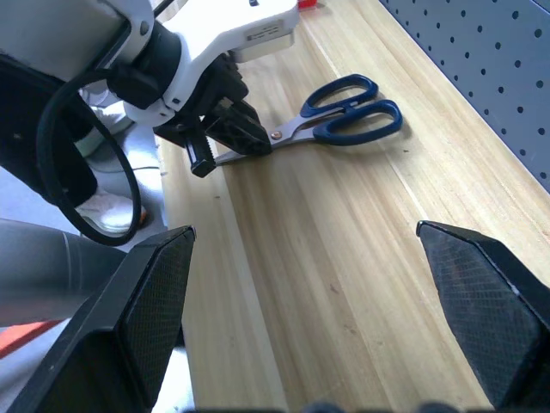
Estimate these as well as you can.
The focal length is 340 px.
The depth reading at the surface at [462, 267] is 0.081 m.
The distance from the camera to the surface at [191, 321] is 0.235 m.
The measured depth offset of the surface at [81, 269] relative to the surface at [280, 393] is 0.130 m.
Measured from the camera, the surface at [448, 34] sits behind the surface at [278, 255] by 0.060 m.
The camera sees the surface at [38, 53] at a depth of 0.162 m.
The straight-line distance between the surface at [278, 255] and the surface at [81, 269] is 0.217 m.
